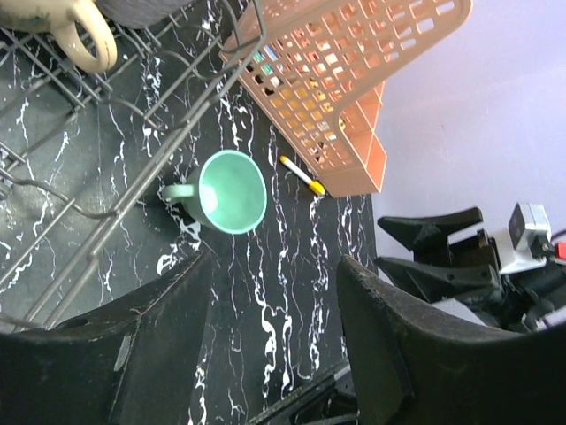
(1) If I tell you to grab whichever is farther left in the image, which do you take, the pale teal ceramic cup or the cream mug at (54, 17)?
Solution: The cream mug
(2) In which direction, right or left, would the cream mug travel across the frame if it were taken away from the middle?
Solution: Left
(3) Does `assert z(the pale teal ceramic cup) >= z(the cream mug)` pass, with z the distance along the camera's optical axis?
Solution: Yes
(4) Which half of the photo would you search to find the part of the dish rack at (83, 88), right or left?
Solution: Left
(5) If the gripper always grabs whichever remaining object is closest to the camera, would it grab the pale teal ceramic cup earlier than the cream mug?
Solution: No
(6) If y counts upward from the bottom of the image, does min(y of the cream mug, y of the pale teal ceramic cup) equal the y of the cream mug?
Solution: No
